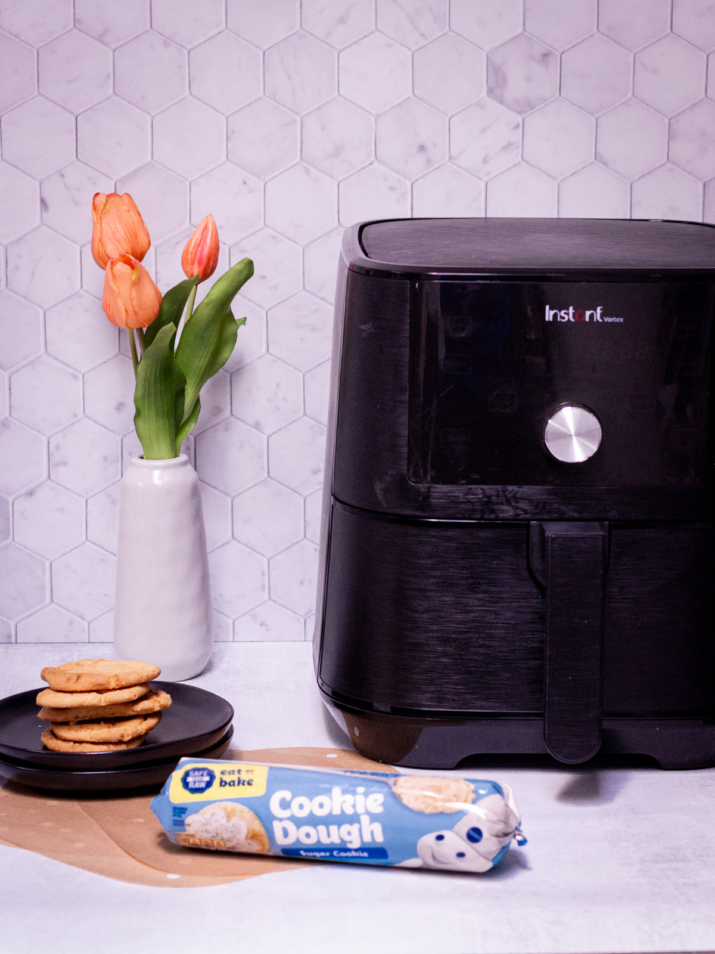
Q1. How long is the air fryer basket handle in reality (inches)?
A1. Approximately 5.4 inches.

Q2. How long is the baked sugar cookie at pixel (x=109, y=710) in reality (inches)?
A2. Approximately 3.1 inches.

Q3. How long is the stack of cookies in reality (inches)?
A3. Approximately 3.1 inches.

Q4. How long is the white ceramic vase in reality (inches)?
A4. Approximately 6.0 inches.

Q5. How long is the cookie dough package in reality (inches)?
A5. Approximately 7.7 inches.

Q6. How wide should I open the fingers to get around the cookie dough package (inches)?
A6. Approximately 1.9 inches.

